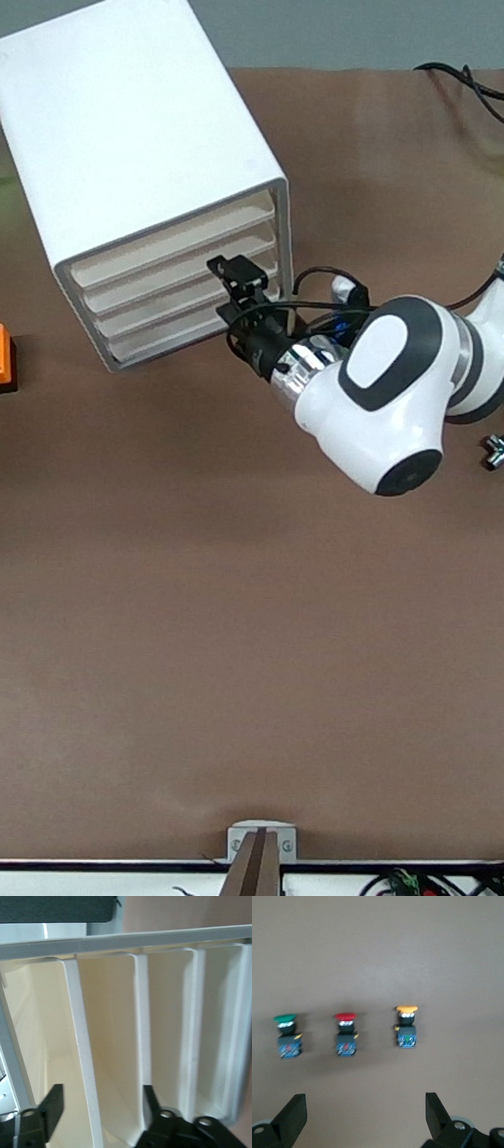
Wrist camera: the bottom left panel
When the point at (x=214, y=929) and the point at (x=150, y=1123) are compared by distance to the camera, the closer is the point at (x=150, y=1123).
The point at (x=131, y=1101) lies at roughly 26 centimetres from the camera.
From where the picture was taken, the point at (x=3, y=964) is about 15 centimetres away.
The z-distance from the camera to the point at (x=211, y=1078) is 32 centimetres.
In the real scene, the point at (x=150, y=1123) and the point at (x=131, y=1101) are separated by 15 centimetres, point to point.
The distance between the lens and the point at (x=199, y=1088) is 33 centimetres.
